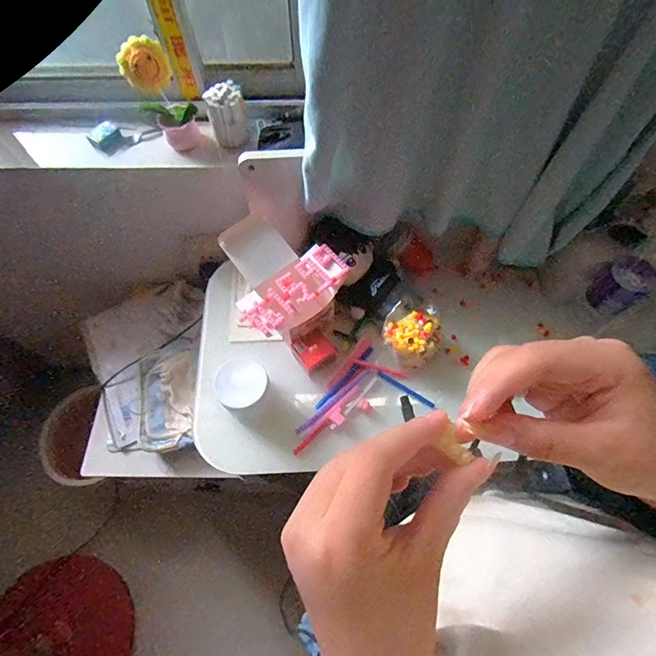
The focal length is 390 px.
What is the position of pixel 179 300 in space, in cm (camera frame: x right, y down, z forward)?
(-32.4, -5.9, 85.6)

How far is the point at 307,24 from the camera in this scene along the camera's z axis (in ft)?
1.289

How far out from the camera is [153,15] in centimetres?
54.6

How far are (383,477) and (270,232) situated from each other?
51.6cm

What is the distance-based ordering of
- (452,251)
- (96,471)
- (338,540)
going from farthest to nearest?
(96,471) → (452,251) → (338,540)

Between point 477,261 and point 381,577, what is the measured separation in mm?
589

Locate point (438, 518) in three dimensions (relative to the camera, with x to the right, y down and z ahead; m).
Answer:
(0.051, 0.088, 0.182)

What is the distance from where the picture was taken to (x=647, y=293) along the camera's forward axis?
1.952 feet

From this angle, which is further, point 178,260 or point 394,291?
point 178,260

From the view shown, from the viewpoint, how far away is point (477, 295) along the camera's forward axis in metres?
0.680

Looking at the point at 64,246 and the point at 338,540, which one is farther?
the point at 64,246

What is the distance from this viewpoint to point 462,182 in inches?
23.51

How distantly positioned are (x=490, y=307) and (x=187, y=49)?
24.72 inches

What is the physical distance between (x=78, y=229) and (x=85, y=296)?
141 millimetres

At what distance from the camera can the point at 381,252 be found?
65.6cm

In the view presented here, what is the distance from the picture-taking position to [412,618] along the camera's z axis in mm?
171

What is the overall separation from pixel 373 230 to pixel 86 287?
0.616 m

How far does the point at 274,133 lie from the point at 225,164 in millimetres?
118

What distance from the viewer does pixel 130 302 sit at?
84.6 cm

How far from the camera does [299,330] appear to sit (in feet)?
2.015

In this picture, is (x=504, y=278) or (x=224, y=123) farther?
(x=504, y=278)

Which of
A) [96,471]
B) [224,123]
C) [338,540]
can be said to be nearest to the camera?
[338,540]

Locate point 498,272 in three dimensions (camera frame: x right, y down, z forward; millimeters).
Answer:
(288, -93, 664)
